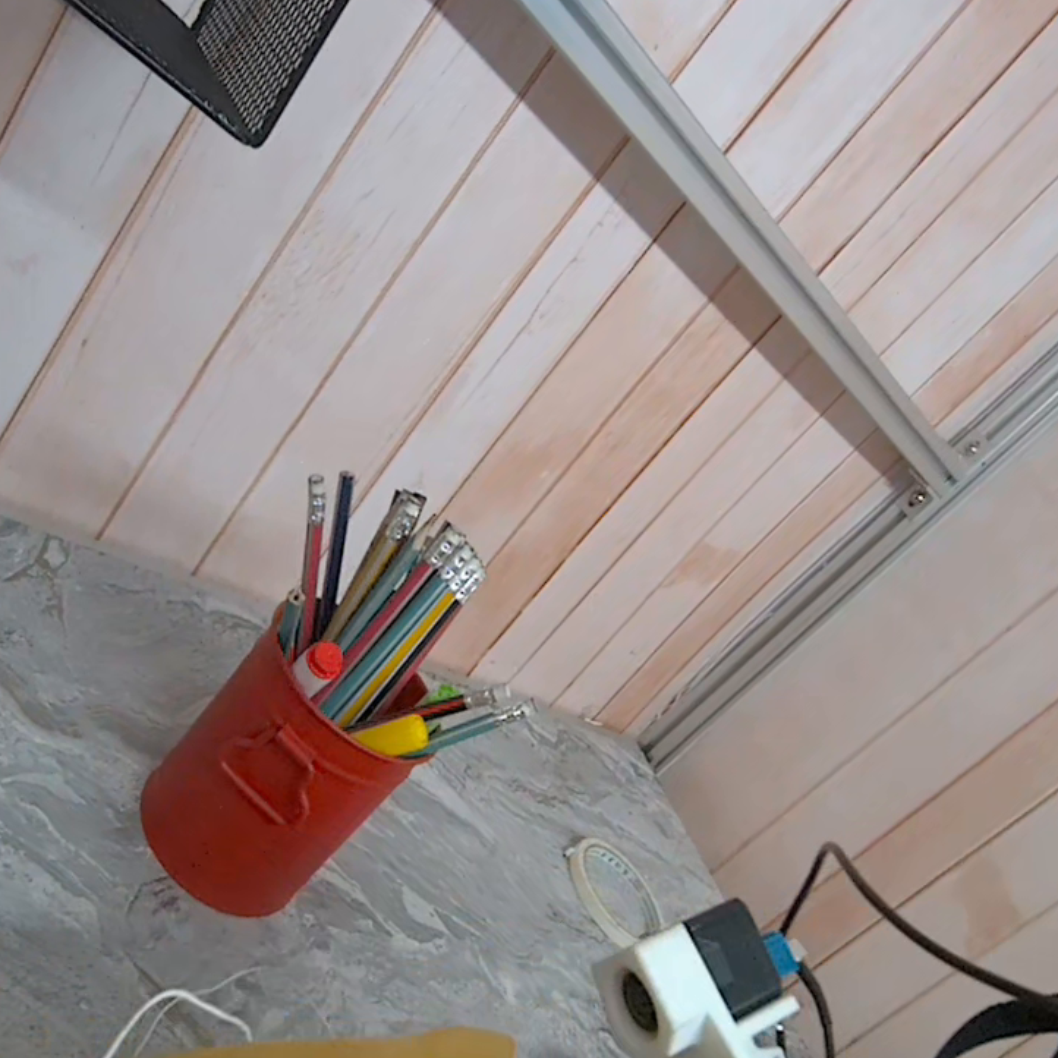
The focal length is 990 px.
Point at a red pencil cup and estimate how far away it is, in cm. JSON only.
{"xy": [268, 787], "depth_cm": 42.7}
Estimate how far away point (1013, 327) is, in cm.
82.9
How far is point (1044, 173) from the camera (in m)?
0.726
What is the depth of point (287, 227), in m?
0.543
